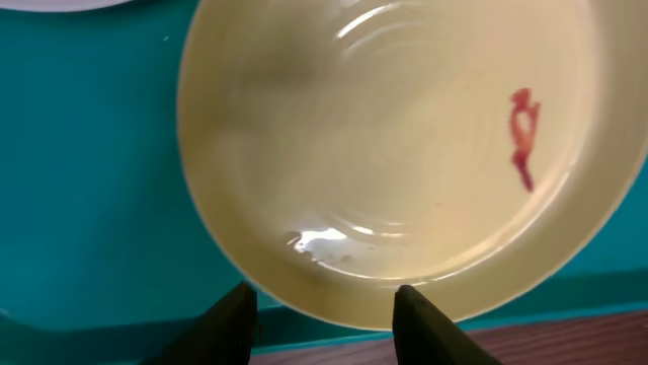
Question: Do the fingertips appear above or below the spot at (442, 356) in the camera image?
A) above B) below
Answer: A)

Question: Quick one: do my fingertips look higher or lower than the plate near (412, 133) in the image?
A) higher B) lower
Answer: B)

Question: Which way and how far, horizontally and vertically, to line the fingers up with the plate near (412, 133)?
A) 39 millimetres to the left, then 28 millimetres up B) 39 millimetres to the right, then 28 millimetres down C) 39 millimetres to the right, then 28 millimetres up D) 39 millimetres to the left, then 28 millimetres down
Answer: C)

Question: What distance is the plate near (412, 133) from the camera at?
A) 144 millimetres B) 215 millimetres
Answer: A)

